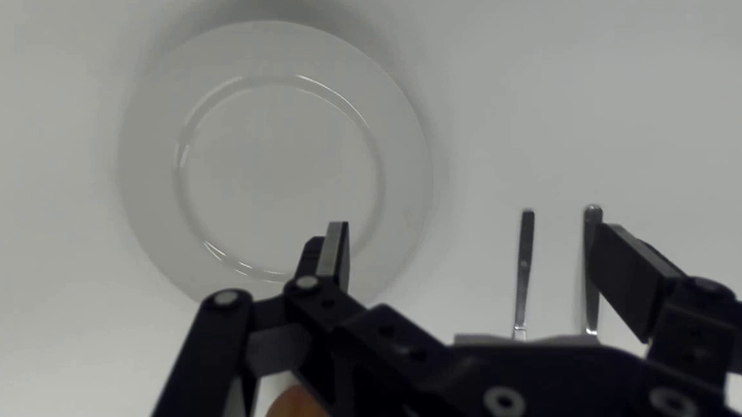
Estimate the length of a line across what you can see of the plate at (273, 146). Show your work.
Physical size ≈ 25.3 cm
Edge pixels: (118, 160), (429, 161)
Apparent size = √((429 − 118)² + (161 − 160)²) = 311 px
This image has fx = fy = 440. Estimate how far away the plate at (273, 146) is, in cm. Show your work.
Distance = focal length × physical size / apparent size = 440 × 25.3 / 311 = 35.8 cm
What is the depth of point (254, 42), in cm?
34.3
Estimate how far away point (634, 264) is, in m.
0.130
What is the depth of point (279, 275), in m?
0.392
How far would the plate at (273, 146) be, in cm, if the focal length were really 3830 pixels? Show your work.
Distance = focal length × physical size / apparent size = 3830 × 25.3 / 311 = 311.6 cm
